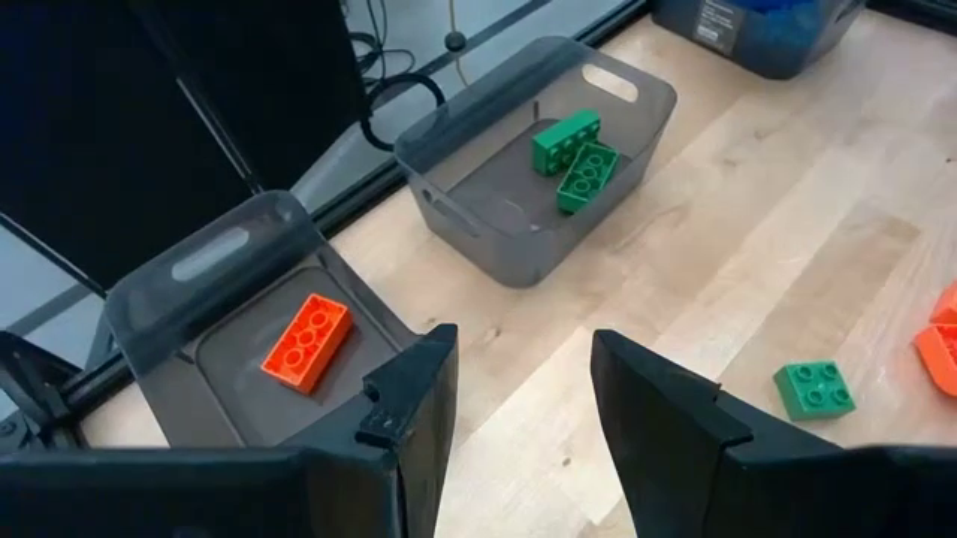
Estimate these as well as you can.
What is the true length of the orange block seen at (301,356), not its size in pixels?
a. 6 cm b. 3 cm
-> a.
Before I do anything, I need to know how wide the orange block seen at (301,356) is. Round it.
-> 4 cm.
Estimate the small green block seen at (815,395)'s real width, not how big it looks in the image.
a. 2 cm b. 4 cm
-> b.
